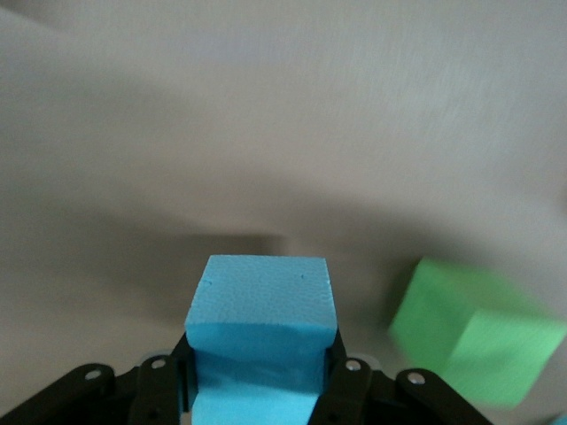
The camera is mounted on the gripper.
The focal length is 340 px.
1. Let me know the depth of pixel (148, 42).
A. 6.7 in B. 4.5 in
A
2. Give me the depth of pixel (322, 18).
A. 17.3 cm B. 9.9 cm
A
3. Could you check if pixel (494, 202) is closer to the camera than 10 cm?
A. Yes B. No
B
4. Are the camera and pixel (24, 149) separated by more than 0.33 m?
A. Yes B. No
B
